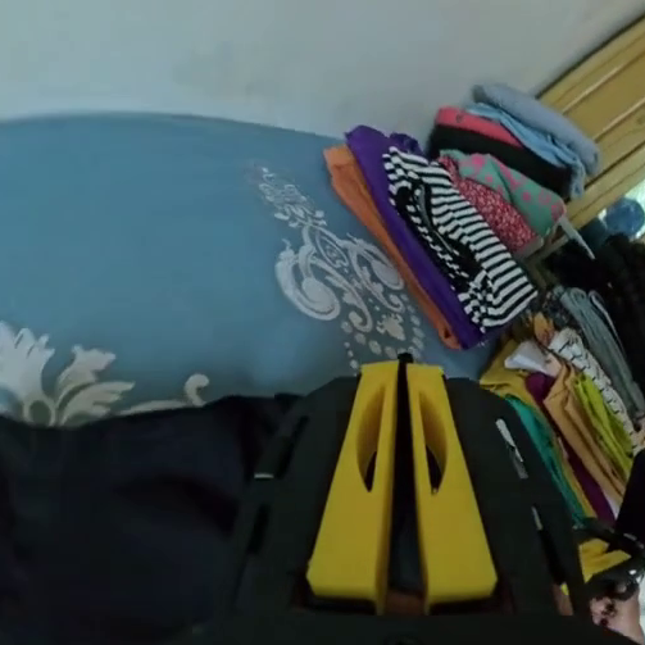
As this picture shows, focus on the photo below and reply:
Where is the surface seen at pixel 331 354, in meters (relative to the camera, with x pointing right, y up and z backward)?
(0.013, -0.046, -0.530)

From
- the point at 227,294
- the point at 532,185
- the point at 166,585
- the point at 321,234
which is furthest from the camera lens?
the point at 532,185

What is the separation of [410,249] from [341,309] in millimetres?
227

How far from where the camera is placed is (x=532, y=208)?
1147 millimetres

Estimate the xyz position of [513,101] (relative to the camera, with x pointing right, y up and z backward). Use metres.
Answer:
(0.648, 0.851, -1.092)

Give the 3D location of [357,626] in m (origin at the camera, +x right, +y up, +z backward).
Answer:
(0.003, -0.047, -0.044)

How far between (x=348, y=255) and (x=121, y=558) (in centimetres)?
61.4

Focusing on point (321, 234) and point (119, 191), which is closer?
point (119, 191)

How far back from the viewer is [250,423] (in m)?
0.36

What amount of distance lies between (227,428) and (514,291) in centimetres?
74.1

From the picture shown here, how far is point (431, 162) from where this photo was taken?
0.86m

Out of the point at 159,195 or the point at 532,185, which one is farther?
the point at 532,185

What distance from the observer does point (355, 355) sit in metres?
0.56

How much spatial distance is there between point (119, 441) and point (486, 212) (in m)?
1.25

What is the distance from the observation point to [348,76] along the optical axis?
87.1 cm

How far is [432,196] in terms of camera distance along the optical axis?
74.6 centimetres

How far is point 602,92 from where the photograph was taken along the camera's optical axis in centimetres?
121.5

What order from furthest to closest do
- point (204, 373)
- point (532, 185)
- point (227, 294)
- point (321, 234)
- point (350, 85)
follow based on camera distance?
1. point (532, 185)
2. point (350, 85)
3. point (321, 234)
4. point (227, 294)
5. point (204, 373)

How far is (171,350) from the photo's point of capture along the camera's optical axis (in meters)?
0.39

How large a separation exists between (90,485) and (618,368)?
128.9 cm

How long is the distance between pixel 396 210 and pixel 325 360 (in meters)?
0.39

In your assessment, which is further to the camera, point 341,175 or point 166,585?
point 341,175

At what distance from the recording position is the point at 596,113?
4.147ft
